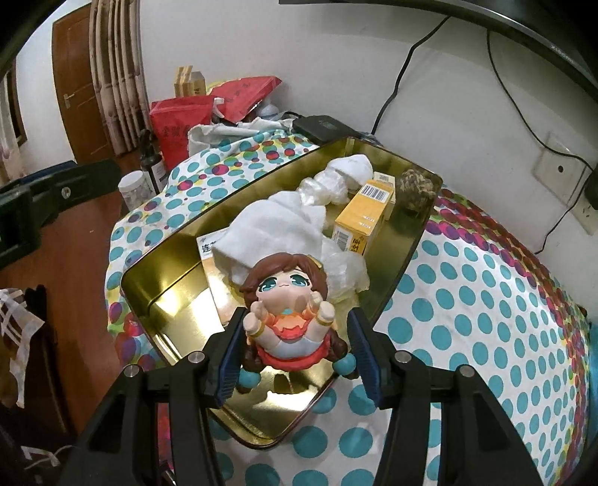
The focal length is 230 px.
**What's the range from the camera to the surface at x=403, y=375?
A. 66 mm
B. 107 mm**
A

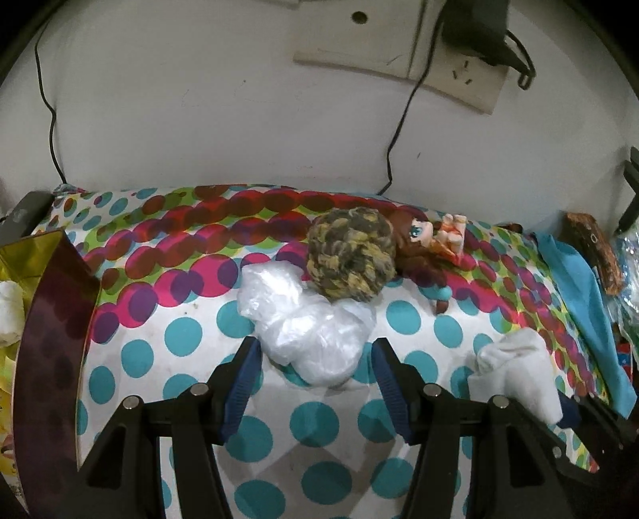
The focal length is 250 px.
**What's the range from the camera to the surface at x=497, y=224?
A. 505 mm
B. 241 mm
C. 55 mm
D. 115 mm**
B

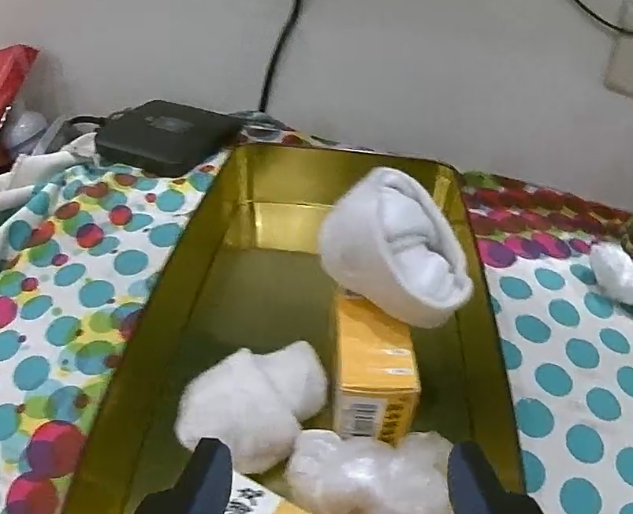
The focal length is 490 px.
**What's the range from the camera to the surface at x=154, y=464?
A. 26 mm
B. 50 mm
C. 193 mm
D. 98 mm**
C

